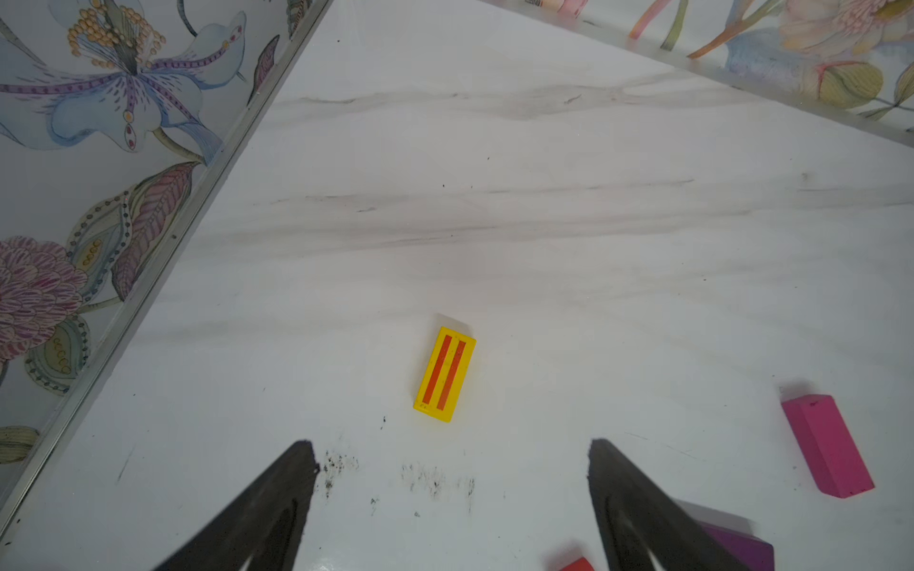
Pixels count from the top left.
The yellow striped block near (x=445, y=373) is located 136 mm from the end effector's fingertips.
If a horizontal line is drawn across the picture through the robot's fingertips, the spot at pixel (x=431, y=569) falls below it.
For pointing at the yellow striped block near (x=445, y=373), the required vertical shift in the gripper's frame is down.
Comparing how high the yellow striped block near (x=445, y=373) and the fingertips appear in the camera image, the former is higher.
